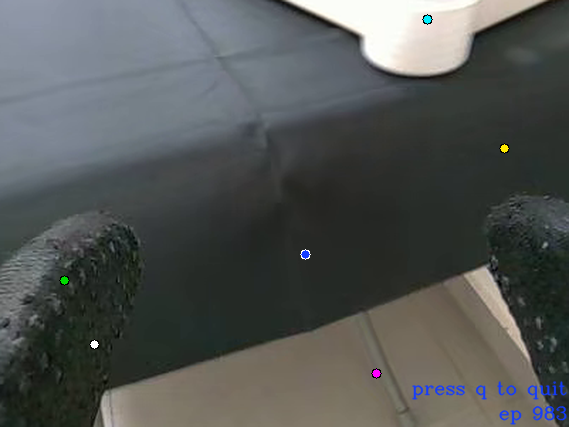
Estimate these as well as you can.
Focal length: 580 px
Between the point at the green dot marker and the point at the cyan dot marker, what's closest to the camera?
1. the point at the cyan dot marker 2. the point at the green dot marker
2
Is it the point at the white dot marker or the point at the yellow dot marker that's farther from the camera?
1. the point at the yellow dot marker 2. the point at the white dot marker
1
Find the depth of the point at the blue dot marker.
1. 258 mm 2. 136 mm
1
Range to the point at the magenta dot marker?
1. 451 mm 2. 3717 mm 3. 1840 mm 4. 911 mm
4
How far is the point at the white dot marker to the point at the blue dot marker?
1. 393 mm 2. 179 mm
2
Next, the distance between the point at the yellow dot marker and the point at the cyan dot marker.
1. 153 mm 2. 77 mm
2
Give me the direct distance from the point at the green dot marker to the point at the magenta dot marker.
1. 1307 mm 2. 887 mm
2
